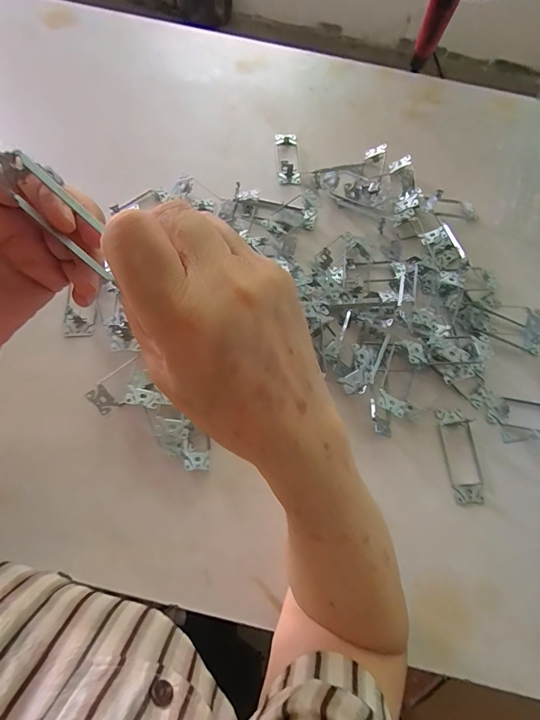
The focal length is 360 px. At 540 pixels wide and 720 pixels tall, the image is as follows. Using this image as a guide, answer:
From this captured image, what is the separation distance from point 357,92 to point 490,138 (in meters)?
0.24

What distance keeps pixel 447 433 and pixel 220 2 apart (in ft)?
7.47

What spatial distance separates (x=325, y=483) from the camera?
0.641 feet

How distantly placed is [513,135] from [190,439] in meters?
0.69

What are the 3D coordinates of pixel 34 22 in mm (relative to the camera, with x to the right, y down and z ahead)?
(-462, -663, 702)

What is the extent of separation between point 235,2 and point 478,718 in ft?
8.82

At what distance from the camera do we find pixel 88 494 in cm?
38.0

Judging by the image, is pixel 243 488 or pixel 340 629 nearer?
pixel 340 629

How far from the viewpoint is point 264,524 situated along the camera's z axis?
1.217 ft

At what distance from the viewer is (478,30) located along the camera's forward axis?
1554mm

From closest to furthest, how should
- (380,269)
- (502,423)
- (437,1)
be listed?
(502,423)
(380,269)
(437,1)

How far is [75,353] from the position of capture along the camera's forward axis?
0.44 metres

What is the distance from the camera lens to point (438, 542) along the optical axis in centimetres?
37.8

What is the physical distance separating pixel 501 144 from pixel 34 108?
39.72 inches

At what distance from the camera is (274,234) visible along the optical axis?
0.48 meters

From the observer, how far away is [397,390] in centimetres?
43.0

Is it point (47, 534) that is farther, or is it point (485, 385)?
point (485, 385)

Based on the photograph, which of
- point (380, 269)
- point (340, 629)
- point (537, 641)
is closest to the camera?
point (340, 629)

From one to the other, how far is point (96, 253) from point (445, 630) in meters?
0.45

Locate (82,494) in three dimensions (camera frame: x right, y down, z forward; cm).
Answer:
(-19.9, 14.3, 38.0)

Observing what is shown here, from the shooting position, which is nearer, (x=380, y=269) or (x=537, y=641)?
(x=537, y=641)

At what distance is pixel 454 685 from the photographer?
29.99 inches

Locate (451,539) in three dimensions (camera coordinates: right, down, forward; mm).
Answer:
(193, 191, 380)
